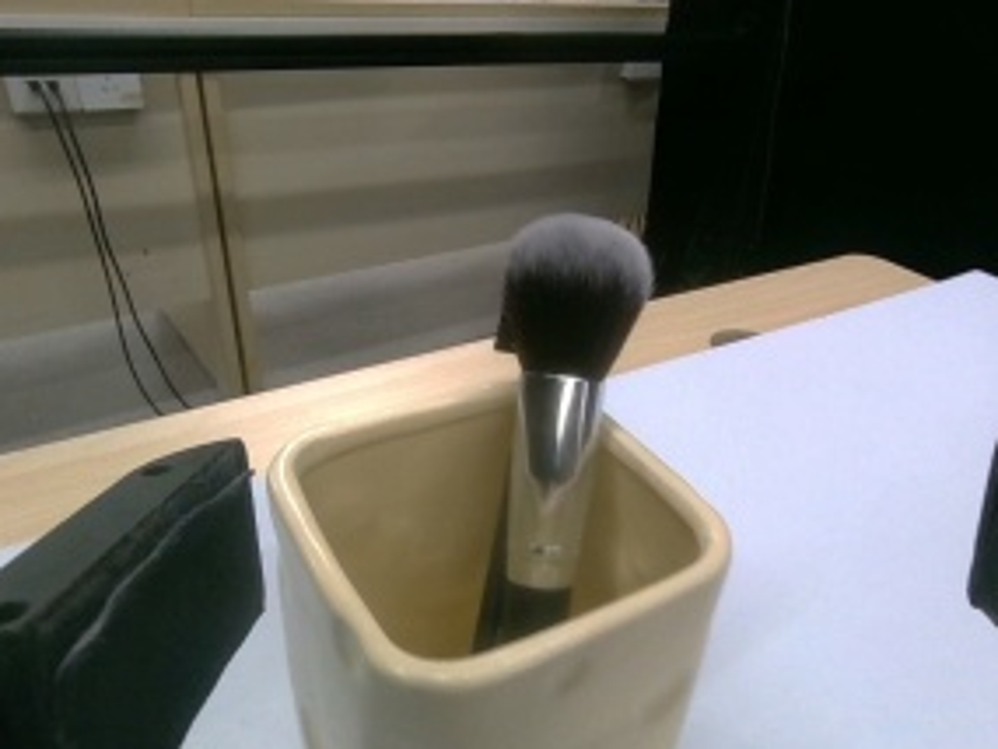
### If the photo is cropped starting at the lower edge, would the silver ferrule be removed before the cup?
no

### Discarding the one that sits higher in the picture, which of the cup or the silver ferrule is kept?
the cup

